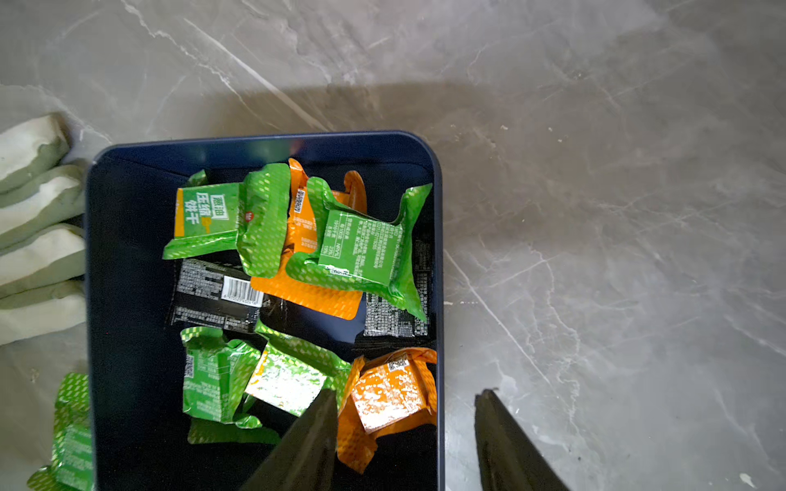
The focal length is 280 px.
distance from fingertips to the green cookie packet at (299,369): 102 millimeters.
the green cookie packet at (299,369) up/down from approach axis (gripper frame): 54 millimeters down.
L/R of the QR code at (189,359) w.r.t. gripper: Left.
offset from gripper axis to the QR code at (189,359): 138 millimeters left / 56 millimeters down.
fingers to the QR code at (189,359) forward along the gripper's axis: 68 millimeters.
